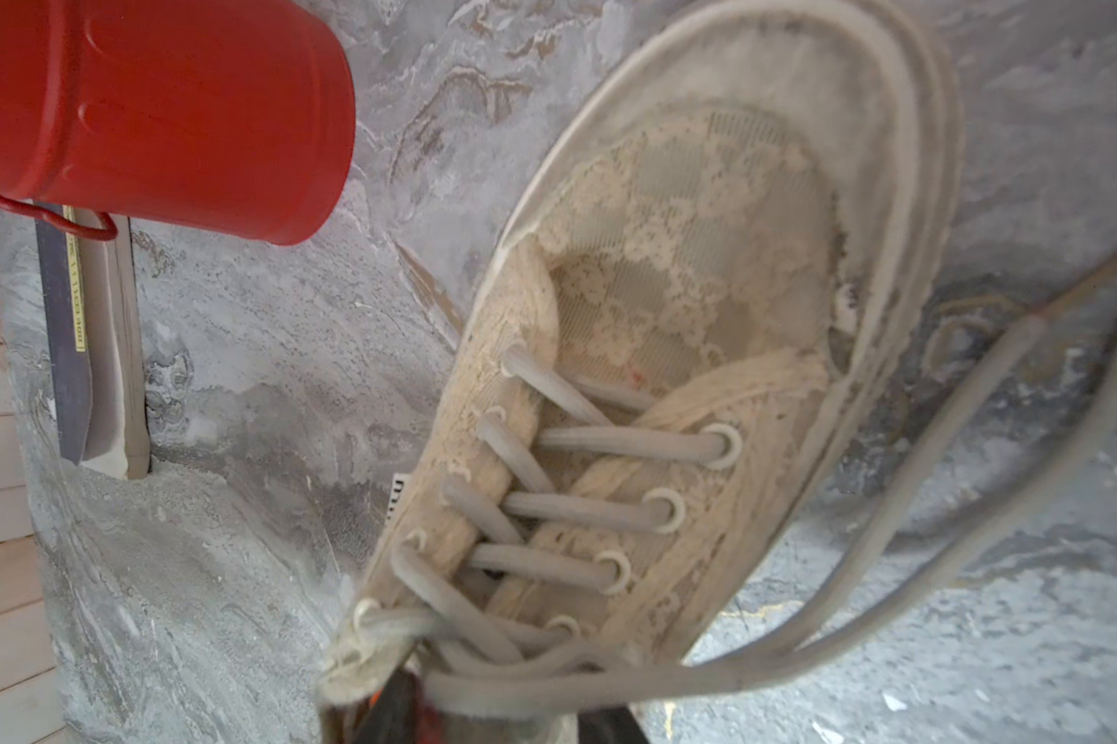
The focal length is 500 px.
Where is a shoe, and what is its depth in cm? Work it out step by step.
Location: (709, 279)
Opposite edges: (463, 335), (814, 489)
Size in pixels = sqrt((814 - 463)^2 + (489 - 335)^2) = 383 px
Real size: about 8.5 cm
Distance = focal length * real size / size in pixels = 500 * 8.5 / 383 = 11.1 cm
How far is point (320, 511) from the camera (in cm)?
24.7
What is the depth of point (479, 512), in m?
0.107
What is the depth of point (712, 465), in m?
0.099
